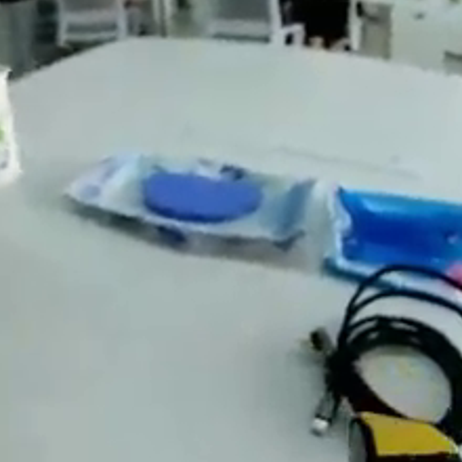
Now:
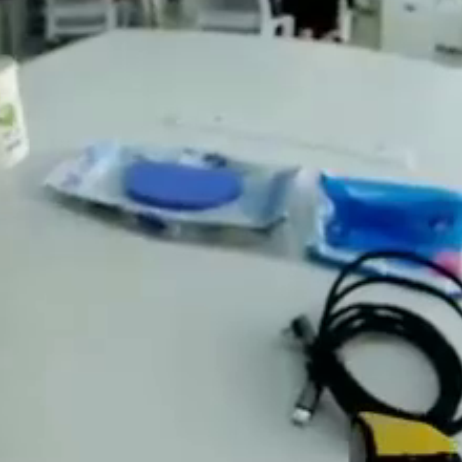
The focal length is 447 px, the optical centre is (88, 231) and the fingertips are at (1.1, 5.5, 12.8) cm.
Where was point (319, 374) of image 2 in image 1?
[337, 385]
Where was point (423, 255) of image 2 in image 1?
[436, 268]
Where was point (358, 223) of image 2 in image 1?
[373, 236]
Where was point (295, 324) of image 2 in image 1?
[313, 336]
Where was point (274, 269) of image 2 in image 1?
[292, 282]
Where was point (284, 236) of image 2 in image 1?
[303, 249]
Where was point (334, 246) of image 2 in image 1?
[351, 259]
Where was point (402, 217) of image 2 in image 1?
[416, 230]
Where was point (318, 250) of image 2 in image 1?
[335, 264]
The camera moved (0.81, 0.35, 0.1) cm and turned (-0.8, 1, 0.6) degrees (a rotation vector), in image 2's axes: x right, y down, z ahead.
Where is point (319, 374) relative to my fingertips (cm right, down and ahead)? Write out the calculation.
Match in image 1: (337, 385)
Lens distortion: too large to triangulate
Estimated depth ~ 19.7 cm
Right of the camera ~ 11.7 cm
Down from the camera ~ 7.3 cm
Offset = (right, down, depth) - fingertips = (11.7, 7.3, 19.7) - (1.1, 5.5, 12.8) = (10.6, 1.8, 6.9) cm
Between the fingers? no
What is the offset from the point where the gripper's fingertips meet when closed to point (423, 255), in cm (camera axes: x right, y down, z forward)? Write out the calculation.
Match in image 1: (436, 268)
Lens distortion: too large to triangulate
Estimated depth ~ 25.5 cm
Right of the camera ~ 24.1 cm
Down from the camera ~ 1.7 cm
Offset = (right, down, depth) - fingertips = (24.1, 1.7, 25.5) - (1.1, 5.5, 12.8) = (23.0, -3.8, 12.7) cm
Between the fingers? no
